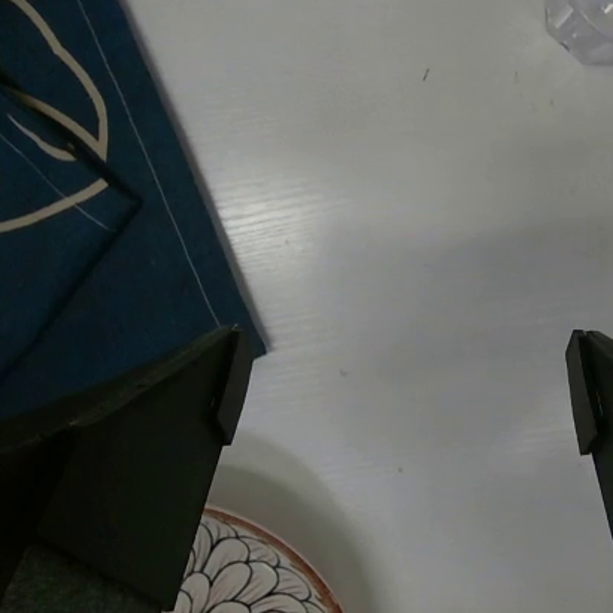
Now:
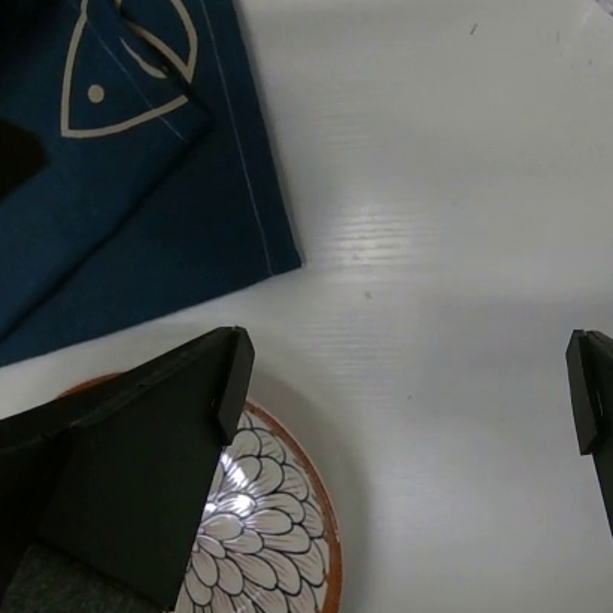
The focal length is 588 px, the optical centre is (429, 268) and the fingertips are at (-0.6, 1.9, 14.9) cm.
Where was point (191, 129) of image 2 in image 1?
[116, 216]
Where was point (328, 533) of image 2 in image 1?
out of view
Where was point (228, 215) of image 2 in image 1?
[175, 308]
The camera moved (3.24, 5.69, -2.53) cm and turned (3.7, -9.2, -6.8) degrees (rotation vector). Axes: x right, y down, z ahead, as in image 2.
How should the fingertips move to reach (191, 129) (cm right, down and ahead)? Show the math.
Same point in image 1: (116, 216)
Lens distortion: small
Without the rotation = (116, 216) rotated by (-3.7, 9.2, 6.8) degrees = (235, 228)
Shift in y = 228 - 129 = 99 px
Pixels from centre = 228 - 268 = -40 px
Depth = (focal length * move down - pixels from centre * move ahead) / shift = (588 * 5.69 - (-40) * (-2.53)) / 99 = (3345.72 - 101.2) / 99 = 3244.52 / 99 = 32.8 cm
Right of the camera ~ -13.4 cm
Down from the camera ~ -7.9 cm
From the fingertips = (right, down, depth) - fingertips = (-13.4, -7.9, 32.8) - (-0.6, 1.9, 14.9) = (-12.8, -9.8, 17.9) cm
Would closing now pinch that exact spot? no
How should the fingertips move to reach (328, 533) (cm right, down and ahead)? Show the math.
Same point in image 1: out of view, so can't triangulate
Depth ~ 30.9 cm
Right of the camera = (x - centre x) * depth / focal length = (328 - 429) * 30.9 / 588 = -5.3 cm
Down from the camera = (y - centre y) * depth / focal length = (533 - 268) * 30.9 / 588 = 13.9 cm
From the fingertips = (right, down, depth) - fingertips = (-5.3, 13.9, 30.9) - (-0.6, 1.9, 14.9) = (-4.7, 12.0, 16.0) cm
Would closing now pinch that exact spot? no
